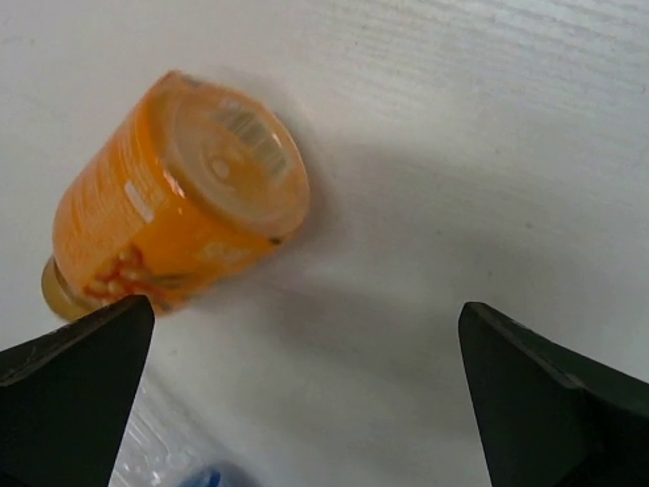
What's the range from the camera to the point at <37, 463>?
About 9.2 cm
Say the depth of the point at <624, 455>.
About 6.9 cm
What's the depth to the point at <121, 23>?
About 21.5 cm
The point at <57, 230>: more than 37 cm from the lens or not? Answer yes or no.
No
